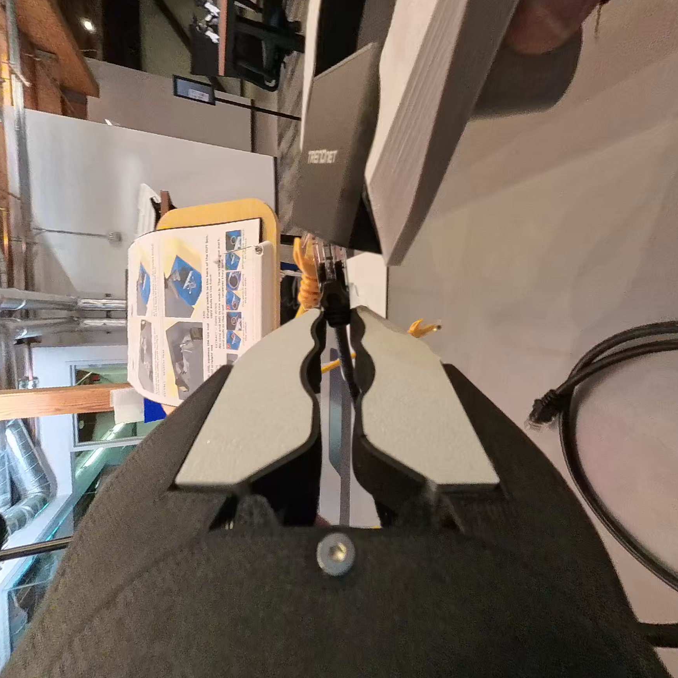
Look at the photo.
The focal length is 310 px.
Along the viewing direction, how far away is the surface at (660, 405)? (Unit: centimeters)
I'd estimate 17.7 centimeters.
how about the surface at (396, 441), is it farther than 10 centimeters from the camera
no
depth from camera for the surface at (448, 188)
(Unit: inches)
Around 13.0 inches.
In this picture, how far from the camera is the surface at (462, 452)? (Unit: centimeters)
That's 6.9 centimeters.
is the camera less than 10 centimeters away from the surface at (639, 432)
no
